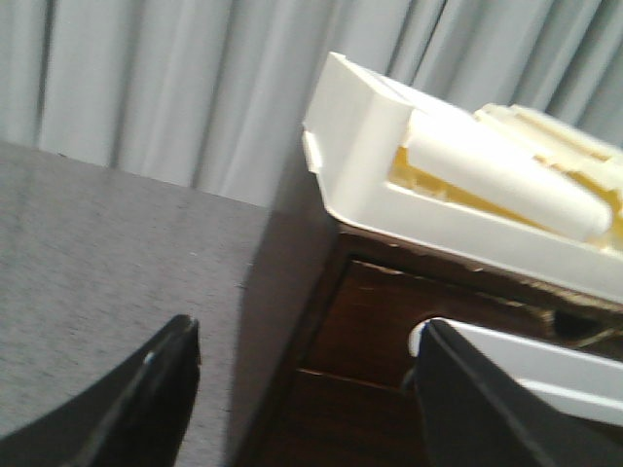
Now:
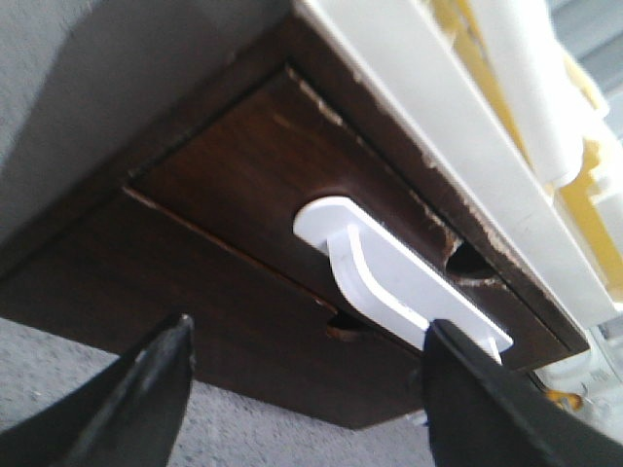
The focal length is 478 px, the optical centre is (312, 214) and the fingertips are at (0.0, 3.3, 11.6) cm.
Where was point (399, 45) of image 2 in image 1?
[409, 215]
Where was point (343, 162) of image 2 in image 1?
[418, 295]
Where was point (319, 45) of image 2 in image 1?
[362, 240]
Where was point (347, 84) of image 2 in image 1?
[389, 250]
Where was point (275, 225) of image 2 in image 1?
[399, 355]
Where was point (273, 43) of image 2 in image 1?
[338, 252]
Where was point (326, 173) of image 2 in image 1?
[413, 307]
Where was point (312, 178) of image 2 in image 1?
[407, 314]
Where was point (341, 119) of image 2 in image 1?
[399, 271]
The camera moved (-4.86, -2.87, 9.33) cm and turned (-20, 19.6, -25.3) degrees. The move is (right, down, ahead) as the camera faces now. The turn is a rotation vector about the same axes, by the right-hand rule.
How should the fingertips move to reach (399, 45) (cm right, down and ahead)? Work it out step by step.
Match in image 1: (409, 215)
Lens distortion: small
Without the rotation = (409, 215) rotated by (20, -19.6, 25.3) degrees = (276, 54)
Disparity in x = 276 - 399 = -123 px
Pixels from centre = 276 - 312 = -36 px
Depth = (focal length * move right - pixels from centre * move ahead) / disparity = (478 * (-4.86) - (-36) * 9.33) / (-123) = (-2323.08 - (-335.88)) / (-123) = -1987.2 / (-123) = 16.2 cm
Right of the camera = (x - centre x) * depth / focal length = (399 - 312) * 16.2 / 478 = 2.9 cm
Down from the camera = (y - centre y) * depth / focal length = (45 - 214) * 16.2 / 478 = -5.7 cm
From the fingertips = (right, down, depth) - fingertips = (2.9, -5.7, 16.2) - (0.0, 3.3, 11.6) = (2.9, -9.0, 4.6) cm
Between the fingers? no
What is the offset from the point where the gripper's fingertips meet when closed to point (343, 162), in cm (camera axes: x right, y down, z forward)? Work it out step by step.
Match in image 1: (418, 295)
Lens distortion: small
Without the rotation = (418, 295) rotated by (20, -19.6, 25.3) degrees = (249, 131)
Disparity in x = 249 - 343 = -94 px
Pixels from centre = 249 - 312 = -63 px
Depth = (focal length * move right - pixels from centre * move ahead) / disparity = (478 * (-4.86) - (-63) * 9.33) / (-94) = (-2323.08 - (-587.79)) / (-94) = -1735.29 / (-94) = 18.5 cm
Right of the camera = (x - centre x) * depth / focal length = (343 - 312) * 18.5 / 478 = 1.2 cm
Down from the camera = (y - centre y) * depth / focal length = (162 - 214) * 18.5 / 478 = -2.0 cm
From the fingertips = (right, down, depth) - fingertips = (1.2, -2.0, 18.5) - (0.0, 3.3, 11.6) = (1.2, -5.3, 6.9) cm
Between the fingers? no
